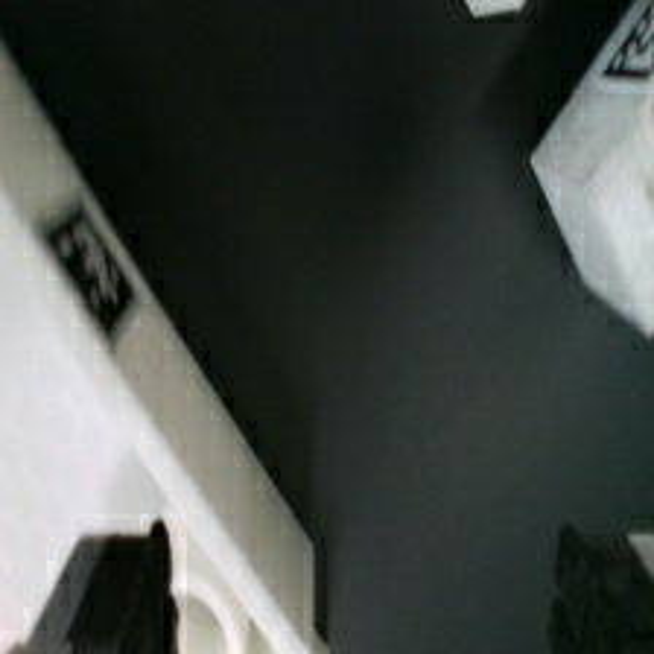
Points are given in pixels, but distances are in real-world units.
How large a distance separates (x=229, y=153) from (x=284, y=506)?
6.8cm

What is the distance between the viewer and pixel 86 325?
10.9 centimetres

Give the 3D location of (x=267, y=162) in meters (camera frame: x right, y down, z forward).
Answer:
(-0.019, -0.027, 0.138)

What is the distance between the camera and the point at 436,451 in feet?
0.51

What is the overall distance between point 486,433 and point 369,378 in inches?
1.65

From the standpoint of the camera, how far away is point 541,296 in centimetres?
14.9

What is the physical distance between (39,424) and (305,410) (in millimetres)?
84

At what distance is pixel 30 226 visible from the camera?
107 mm

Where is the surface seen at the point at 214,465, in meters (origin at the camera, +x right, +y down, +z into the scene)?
(-0.033, 0.023, 0.131)

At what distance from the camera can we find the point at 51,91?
0.13 m

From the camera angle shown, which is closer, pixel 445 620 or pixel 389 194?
pixel 389 194

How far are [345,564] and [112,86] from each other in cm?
11.4

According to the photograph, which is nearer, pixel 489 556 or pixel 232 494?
pixel 232 494

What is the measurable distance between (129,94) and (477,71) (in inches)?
3.97

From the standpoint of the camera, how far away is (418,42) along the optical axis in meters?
0.13

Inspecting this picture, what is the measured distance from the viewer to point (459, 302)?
148mm

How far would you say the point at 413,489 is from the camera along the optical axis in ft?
0.52

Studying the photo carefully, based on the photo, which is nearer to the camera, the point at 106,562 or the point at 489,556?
the point at 106,562

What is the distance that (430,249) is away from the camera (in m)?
0.14

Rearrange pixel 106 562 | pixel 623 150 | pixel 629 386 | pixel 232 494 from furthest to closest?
pixel 629 386 → pixel 232 494 → pixel 623 150 → pixel 106 562

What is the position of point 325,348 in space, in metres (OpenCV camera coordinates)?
(-0.002, 0.005, 0.149)

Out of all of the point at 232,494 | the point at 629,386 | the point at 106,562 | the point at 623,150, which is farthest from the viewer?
the point at 629,386
